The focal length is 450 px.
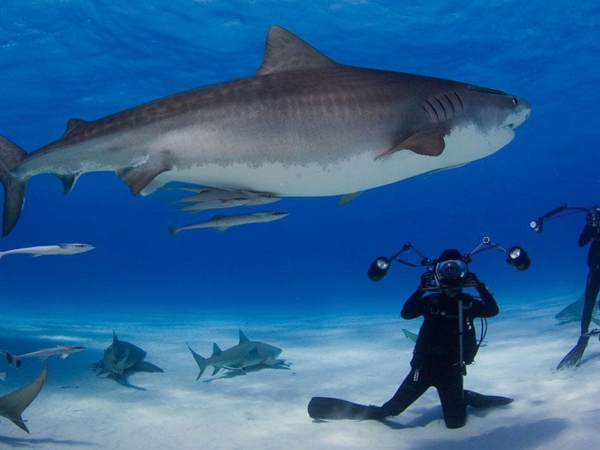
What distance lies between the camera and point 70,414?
6.28 meters

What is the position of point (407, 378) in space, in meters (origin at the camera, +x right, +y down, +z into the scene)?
(1.19, 1.69, 4.95)

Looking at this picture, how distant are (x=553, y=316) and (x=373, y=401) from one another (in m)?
10.2

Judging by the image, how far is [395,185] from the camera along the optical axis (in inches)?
3010

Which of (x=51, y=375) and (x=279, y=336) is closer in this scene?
(x=51, y=375)

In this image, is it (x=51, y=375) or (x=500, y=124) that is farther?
(x=51, y=375)

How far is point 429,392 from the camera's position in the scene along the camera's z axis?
6.25m

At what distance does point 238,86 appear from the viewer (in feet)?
9.74

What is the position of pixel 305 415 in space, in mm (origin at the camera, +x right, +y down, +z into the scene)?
(70, 2413, 5727)

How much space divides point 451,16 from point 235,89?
64.9ft

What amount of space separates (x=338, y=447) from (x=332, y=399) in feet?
2.78

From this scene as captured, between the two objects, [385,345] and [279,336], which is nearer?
[385,345]

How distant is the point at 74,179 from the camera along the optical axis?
10.6 ft

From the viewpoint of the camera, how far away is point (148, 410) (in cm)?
628

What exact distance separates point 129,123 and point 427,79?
2001 mm

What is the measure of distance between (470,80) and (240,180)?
25.6 m

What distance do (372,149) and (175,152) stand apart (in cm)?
123

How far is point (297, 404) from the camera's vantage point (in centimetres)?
628

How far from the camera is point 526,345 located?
30.6 ft

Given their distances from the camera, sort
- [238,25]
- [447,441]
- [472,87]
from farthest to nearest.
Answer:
1. [238,25]
2. [447,441]
3. [472,87]

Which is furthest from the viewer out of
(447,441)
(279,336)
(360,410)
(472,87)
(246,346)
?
(279,336)

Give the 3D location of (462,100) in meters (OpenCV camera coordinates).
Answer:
(1.07, -0.83, 2.95)

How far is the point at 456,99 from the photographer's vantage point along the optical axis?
9.65 feet
